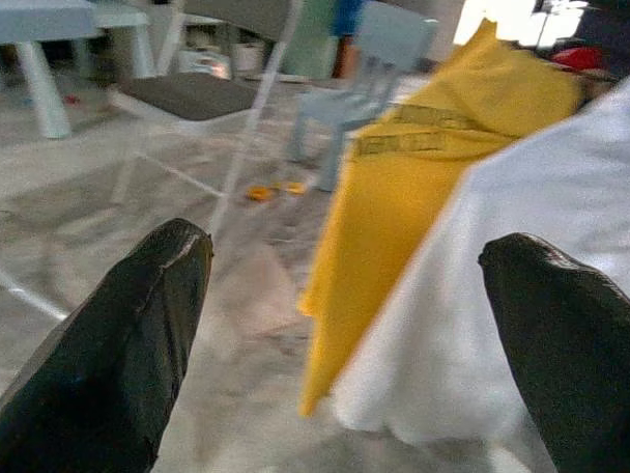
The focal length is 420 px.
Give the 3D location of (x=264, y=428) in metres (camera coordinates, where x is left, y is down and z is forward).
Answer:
(0.105, 0.397, 0.884)

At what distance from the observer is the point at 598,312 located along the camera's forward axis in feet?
0.22

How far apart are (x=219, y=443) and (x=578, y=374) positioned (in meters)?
0.90

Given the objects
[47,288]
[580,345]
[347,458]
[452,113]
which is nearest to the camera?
[580,345]

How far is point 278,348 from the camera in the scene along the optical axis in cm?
103.3

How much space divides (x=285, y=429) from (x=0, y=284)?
80.5 cm

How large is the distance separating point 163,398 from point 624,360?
0.243 ft

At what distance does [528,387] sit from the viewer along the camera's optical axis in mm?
85

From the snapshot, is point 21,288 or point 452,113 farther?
point 21,288

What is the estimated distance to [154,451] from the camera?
7.7 cm

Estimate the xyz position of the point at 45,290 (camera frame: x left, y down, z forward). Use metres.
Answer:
(0.684, 0.138, 1.069)

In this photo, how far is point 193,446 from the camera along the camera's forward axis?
838 mm

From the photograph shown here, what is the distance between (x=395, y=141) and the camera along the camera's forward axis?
0.51m

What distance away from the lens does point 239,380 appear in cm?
95.3

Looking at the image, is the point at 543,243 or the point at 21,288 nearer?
the point at 543,243

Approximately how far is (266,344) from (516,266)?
3.265ft

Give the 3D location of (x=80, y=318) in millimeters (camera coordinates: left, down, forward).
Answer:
(35, 12, 63)

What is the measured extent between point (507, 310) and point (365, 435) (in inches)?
35.70

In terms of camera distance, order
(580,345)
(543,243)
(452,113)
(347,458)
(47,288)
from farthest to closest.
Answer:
(47,288) → (347,458) → (452,113) → (543,243) → (580,345)

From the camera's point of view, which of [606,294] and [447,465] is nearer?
[606,294]

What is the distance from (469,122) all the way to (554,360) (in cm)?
50.0

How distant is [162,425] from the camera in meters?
0.08

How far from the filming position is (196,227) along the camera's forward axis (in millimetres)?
97
